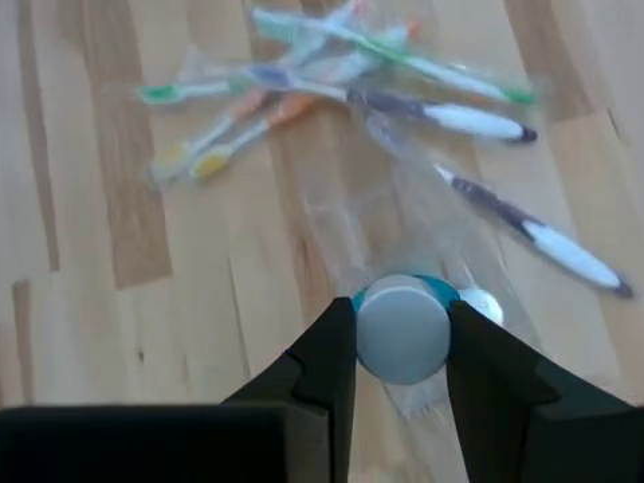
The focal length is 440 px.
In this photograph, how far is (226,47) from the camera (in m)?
0.33

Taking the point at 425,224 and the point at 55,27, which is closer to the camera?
the point at 425,224

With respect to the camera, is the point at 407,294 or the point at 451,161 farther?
the point at 451,161

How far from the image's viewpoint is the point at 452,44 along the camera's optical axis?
0.922 feet

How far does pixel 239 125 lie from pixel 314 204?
8.0 cm

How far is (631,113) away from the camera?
0.807ft

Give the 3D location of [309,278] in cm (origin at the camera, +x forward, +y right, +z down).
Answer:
(28.7, -0.8, 2.4)

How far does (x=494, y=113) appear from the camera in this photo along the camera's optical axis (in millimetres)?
264

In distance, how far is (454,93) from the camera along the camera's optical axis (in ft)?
0.89

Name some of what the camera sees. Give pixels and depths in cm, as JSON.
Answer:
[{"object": "toothbrushes", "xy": [471, 120], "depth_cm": 26.0}]

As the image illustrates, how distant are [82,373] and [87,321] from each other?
37 millimetres

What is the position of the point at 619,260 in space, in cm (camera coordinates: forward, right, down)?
(23.8, 17.3, 1.1)

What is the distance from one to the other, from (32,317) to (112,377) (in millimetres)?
82

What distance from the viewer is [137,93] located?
0.34 m

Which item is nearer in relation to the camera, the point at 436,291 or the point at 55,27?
the point at 436,291

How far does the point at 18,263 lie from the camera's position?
35.1cm

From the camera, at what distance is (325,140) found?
0.972 feet

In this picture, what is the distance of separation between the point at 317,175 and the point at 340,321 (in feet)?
0.70
